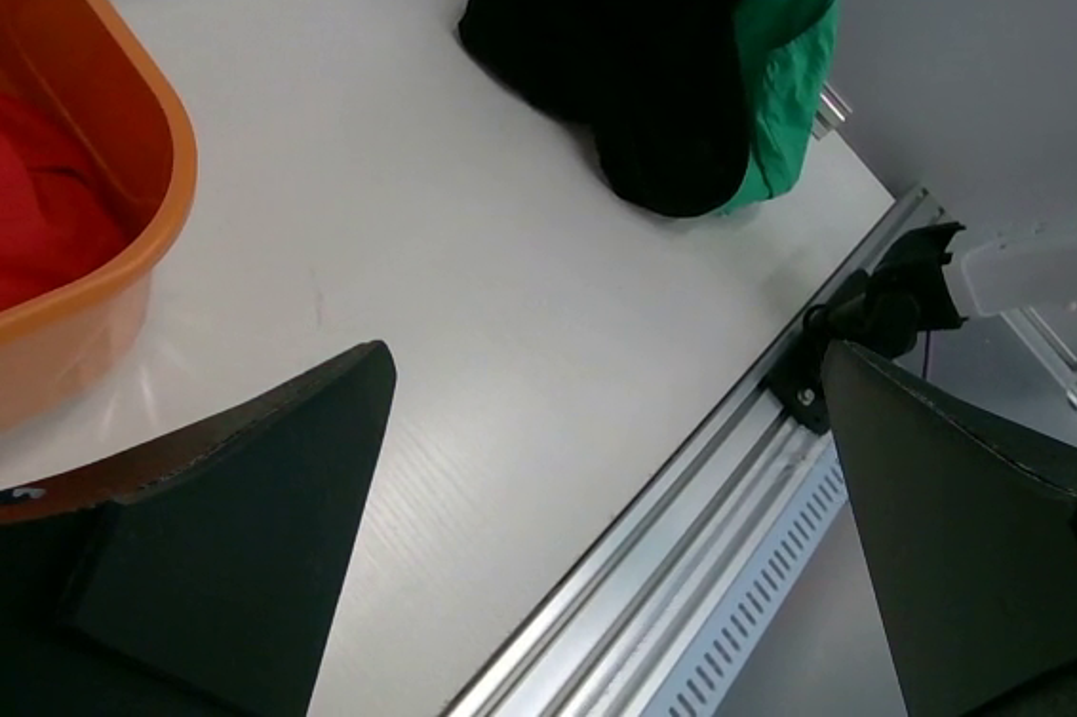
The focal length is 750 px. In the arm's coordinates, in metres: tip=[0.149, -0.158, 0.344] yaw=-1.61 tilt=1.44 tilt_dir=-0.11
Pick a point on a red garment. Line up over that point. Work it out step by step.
Red garment: at (61, 232)
Spot straight below the gripper: (326, 582)
Offset right in the picture ≈ -0.159 m
Offset up in the picture ≈ 0.134 m
Picture right, in the arm's axes = (cos(yaw), sin(yaw)) = (cos(-1.61), sin(-1.61)) = (-0.039, -0.999)
Picture up, in the arm's axes = (-sin(yaw), cos(yaw)) = (0.999, -0.039)
Move = offset right × picture right + offset up × picture up = -0.159 × (-0.039, -0.999) + 0.134 × (0.999, -0.039) = (0.140, 0.154) m
New position = tip + move = (0.149, -0.158) + (0.140, 0.154) = (0.289, -0.004) m
Length of the move = √(0.140² + 0.154²) = 0.208 m
Lined up to begin with (within 0.02 m)? 0.208 ≥ 0.02, so no
